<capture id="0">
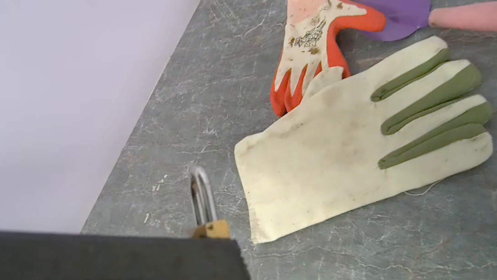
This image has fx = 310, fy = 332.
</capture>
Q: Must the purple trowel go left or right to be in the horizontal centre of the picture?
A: left
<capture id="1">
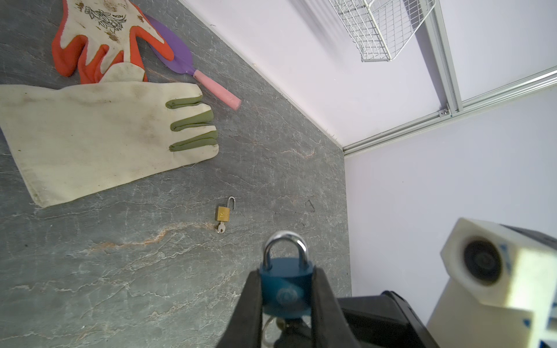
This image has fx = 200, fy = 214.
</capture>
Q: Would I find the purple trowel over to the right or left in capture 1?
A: left
